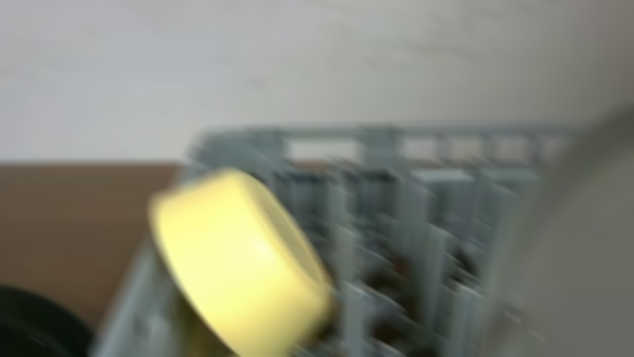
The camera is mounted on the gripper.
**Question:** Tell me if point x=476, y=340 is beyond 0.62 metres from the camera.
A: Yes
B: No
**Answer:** B

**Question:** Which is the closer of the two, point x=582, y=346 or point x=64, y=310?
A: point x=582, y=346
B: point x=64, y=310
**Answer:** A

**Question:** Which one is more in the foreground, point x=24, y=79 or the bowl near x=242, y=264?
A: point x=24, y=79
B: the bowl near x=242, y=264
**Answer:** B

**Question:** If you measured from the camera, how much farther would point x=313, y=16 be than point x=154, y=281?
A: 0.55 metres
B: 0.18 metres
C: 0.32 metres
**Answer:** C

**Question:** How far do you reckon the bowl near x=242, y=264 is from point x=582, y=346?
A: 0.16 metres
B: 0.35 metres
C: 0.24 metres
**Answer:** A

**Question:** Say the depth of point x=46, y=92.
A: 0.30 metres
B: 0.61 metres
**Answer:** B

